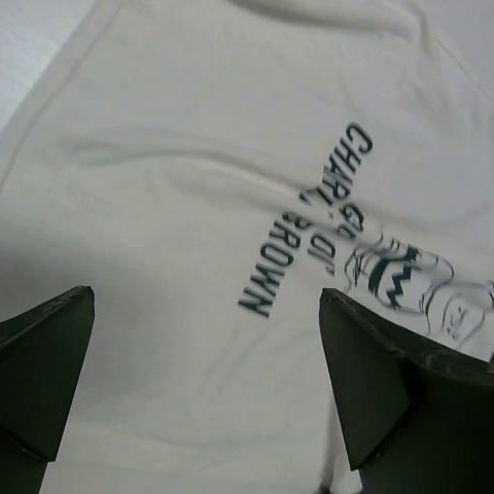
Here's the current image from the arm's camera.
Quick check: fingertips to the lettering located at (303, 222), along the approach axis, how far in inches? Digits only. 5.5
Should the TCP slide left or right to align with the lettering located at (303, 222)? right
